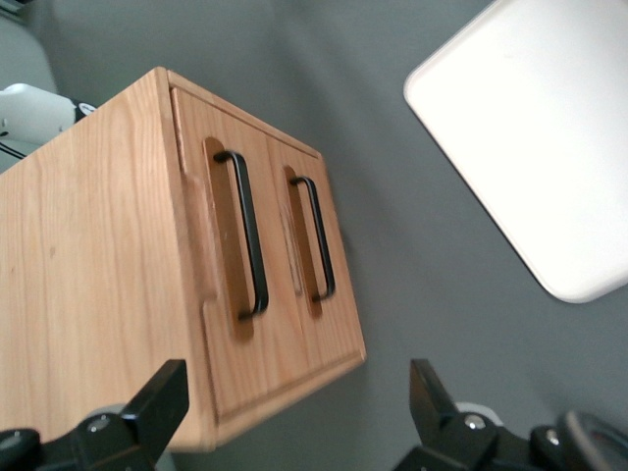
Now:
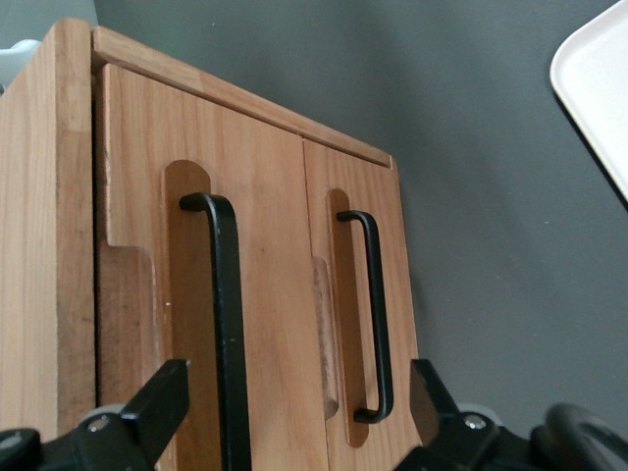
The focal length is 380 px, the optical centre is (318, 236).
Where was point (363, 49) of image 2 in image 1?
[293, 85]
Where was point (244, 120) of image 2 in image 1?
[234, 119]
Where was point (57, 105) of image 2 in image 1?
[158, 106]
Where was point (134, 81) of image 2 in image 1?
[186, 97]
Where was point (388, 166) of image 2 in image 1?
[317, 158]
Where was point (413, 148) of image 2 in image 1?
[333, 148]
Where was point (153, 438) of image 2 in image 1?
on the gripper
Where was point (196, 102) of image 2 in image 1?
[212, 109]
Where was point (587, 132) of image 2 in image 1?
[431, 127]
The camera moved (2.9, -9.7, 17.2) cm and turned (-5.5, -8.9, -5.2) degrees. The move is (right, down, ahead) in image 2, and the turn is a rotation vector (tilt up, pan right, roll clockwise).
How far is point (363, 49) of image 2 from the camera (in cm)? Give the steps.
Match in image 1: (293, 85)
Lens distortion: small
Without the rotation = (293, 85) rotated by (5.5, 8.9, 5.2) degrees = (369, 41)
Shift in y = 41 - 49 = -8 px, too small to triangulate
Depth ≈ 45.6 cm
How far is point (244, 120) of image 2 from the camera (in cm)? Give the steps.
Match in image 1: (234, 119)
Lens distortion: small
Without the rotation = (234, 119) rotated by (5.5, 8.9, 5.2) degrees = (305, 76)
Shift in x = 305 - 244 = 61 px
Pixels from centre = 305 - 318 = -13 px
Depth = (focal length × move right - pixels from centre × move ahead) / shift = (380 × 2.9 - (-13) × 17.2) / 61 = (1102 - (-223.6)) / 61 = 1325.6 / 61 = 21.7 cm
